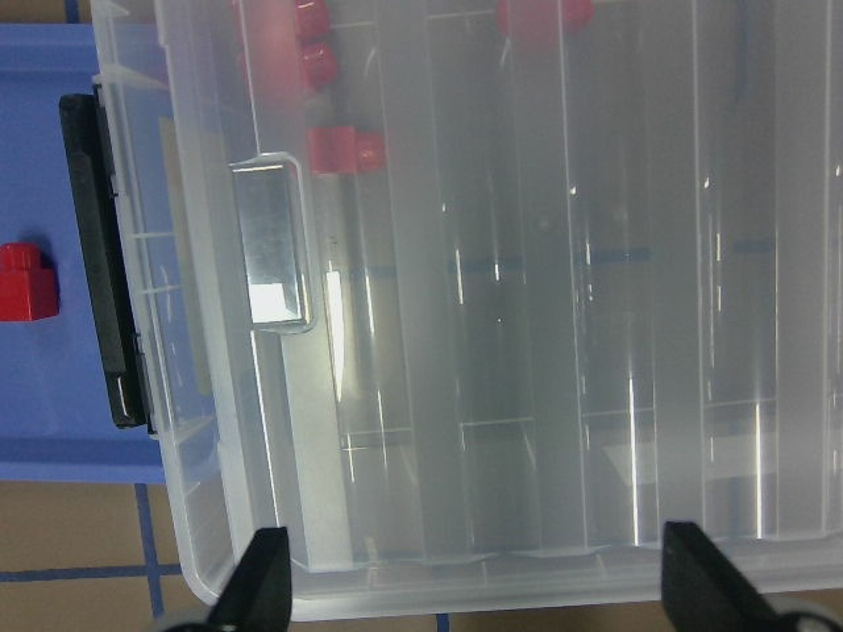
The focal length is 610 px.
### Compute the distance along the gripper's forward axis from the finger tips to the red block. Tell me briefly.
Approx. 285 millimetres.

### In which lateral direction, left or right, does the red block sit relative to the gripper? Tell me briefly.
Confirmed: left.

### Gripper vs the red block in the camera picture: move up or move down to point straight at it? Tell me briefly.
It has to go up to point at the red block.

